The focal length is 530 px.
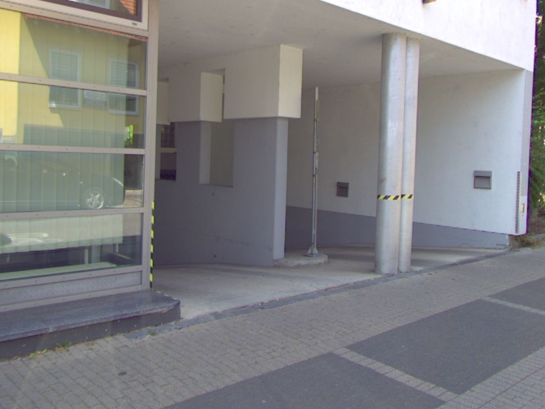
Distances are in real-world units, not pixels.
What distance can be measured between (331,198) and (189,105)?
4388mm

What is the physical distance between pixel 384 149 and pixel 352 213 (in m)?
4.96

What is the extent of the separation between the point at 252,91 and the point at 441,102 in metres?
4.15

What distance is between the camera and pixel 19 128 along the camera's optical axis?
4189mm

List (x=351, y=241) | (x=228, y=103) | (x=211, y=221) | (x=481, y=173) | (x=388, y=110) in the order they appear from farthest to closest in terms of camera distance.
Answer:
1. (x=351, y=241)
2. (x=481, y=173)
3. (x=211, y=221)
4. (x=228, y=103)
5. (x=388, y=110)

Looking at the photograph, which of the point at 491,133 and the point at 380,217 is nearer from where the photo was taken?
the point at 380,217

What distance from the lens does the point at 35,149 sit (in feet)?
13.4

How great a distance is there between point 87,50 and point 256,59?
3784 mm

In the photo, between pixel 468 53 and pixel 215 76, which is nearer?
pixel 468 53

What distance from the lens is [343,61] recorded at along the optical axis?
9.10 m

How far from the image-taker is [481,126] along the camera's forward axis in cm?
979

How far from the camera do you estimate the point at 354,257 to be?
8.61 meters

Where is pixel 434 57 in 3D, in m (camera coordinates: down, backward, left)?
(-2.25, -8.53, -2.56)

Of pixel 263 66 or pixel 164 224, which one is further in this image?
pixel 164 224

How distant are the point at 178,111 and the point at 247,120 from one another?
178 cm

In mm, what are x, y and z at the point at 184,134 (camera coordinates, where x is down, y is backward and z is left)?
(-1233, -9555, 1621)

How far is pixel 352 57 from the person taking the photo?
28.6 ft

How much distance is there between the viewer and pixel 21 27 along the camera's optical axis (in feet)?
13.6

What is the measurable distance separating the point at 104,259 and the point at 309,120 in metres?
5.70

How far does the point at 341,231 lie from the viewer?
474 inches

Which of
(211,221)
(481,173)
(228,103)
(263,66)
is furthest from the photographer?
(481,173)

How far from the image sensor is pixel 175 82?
9.52m

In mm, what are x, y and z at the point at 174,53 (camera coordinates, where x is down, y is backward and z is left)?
(-2416, -8564, 1631)
